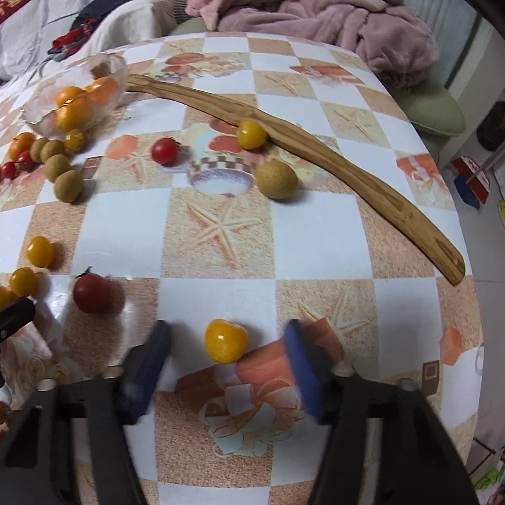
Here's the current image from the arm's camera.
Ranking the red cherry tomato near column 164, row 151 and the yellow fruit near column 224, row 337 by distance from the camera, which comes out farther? It's the red cherry tomato.
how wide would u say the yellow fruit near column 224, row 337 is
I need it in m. I'd say 0.020 metres.
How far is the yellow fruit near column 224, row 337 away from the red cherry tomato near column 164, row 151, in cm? Roughly 12.9 centimetres in a straight line.
